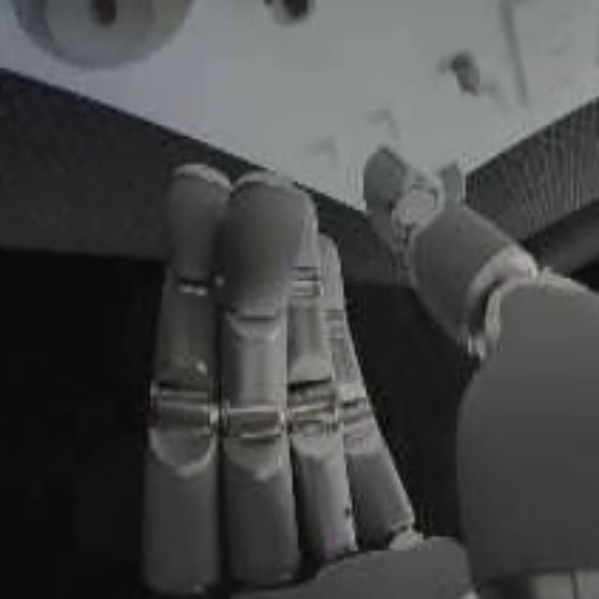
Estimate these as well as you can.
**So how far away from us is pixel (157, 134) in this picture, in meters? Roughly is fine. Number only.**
0.19

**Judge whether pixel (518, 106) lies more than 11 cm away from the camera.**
Yep

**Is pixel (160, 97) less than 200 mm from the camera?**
Yep

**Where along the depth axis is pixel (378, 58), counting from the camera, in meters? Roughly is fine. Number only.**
0.18

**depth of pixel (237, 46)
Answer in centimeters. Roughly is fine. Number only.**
16

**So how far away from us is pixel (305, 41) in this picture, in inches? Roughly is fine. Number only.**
6

